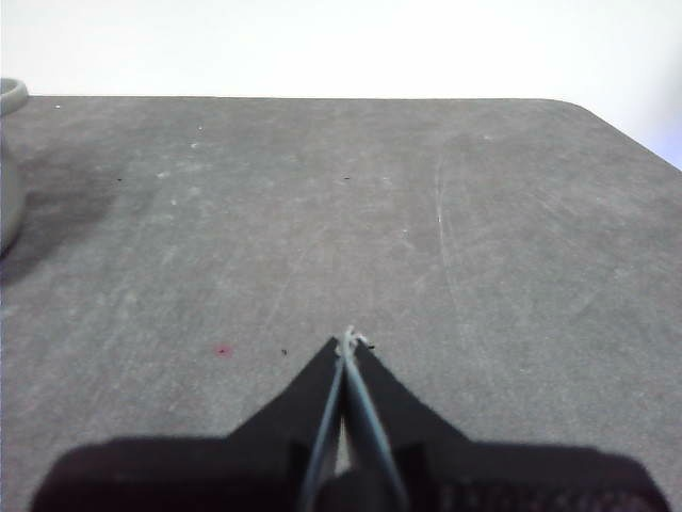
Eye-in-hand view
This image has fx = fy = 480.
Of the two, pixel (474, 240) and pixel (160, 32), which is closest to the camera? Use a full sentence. Between pixel (474, 240) and pixel (160, 32), the lens is nearest to pixel (474, 240).
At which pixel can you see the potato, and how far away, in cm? This photo doesn't show any potato.
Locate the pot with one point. (10, 161)
